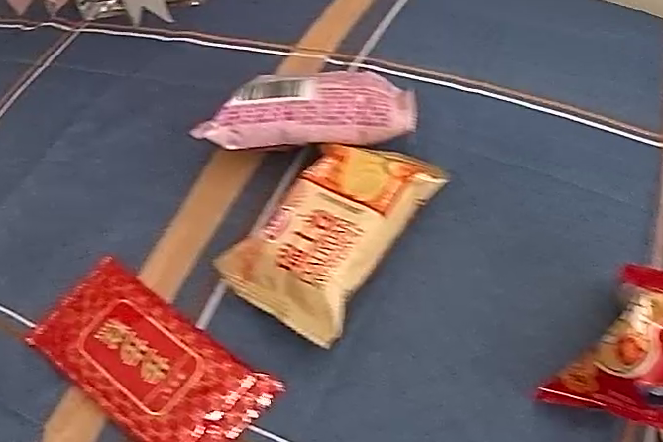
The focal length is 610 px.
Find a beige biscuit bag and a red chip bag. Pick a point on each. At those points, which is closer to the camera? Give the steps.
Beige biscuit bag: pixel (332, 241), depth ≈ 24.3 cm
Red chip bag: pixel (652, 347), depth ≈ 20.9 cm
Depths: 20.9 < 24.3
Answer: red chip bag
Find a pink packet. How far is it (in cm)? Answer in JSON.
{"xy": [305, 109], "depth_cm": 27.2}
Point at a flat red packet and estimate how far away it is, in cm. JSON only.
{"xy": [152, 367], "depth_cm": 23.9}
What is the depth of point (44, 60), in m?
0.37
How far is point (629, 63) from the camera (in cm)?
35.7
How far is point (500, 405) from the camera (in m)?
0.24
